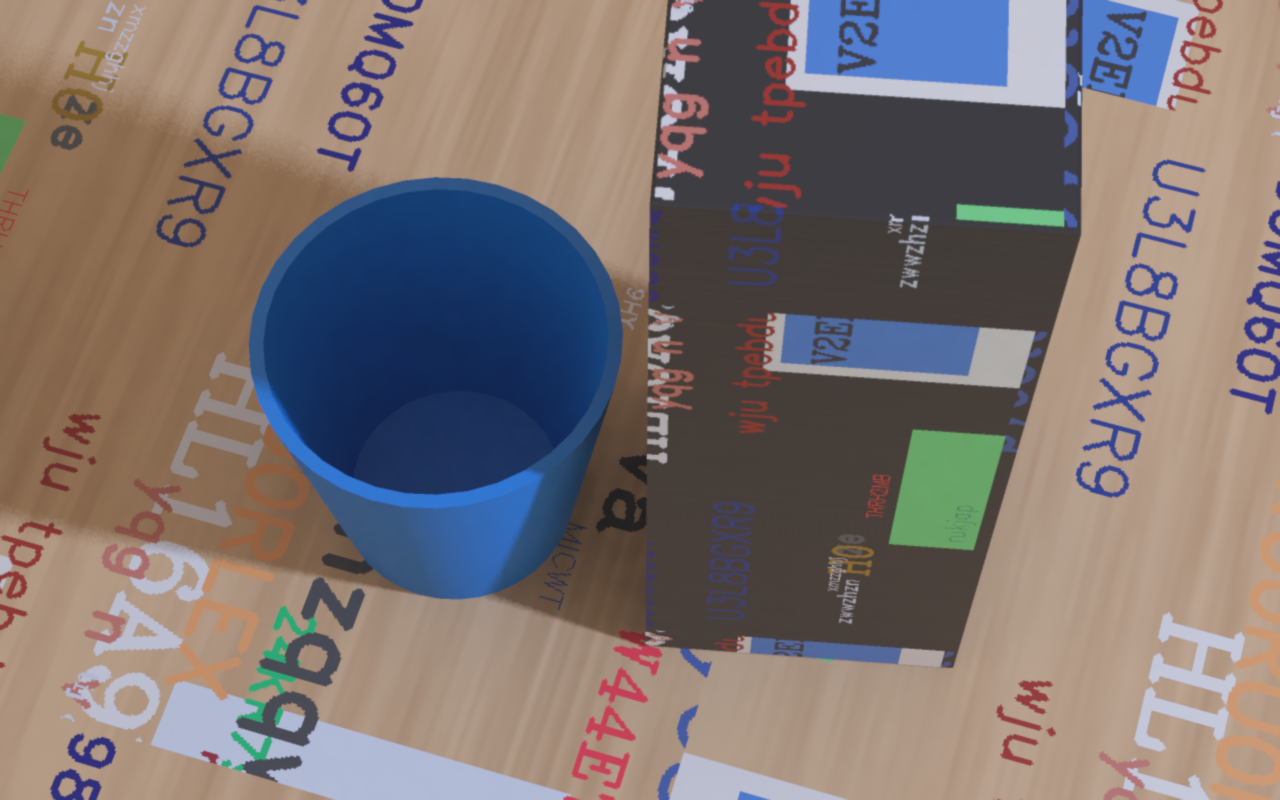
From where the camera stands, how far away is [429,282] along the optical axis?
59.9 cm

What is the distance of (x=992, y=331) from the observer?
0.463m

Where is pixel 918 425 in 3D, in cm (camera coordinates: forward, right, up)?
(49.8, 5.1, -0.5)

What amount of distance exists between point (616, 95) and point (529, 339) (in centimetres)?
9.4

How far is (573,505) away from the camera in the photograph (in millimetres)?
605

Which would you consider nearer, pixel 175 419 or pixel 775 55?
pixel 775 55

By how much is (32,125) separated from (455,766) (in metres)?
0.200

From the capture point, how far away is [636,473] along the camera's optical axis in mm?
628

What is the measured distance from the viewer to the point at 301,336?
580 mm

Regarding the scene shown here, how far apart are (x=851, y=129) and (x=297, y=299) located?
17.3cm

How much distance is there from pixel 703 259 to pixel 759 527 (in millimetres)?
109

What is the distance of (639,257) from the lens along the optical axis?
654 mm

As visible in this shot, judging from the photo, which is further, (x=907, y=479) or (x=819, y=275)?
(x=907, y=479)

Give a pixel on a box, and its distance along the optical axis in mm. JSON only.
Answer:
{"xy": [849, 311], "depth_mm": 461}

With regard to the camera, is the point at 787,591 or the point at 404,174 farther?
the point at 404,174

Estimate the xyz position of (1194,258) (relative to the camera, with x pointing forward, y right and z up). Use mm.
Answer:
(654, 134, 34)

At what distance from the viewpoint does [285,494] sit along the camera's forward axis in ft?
2.053

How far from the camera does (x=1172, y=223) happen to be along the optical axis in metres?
0.658
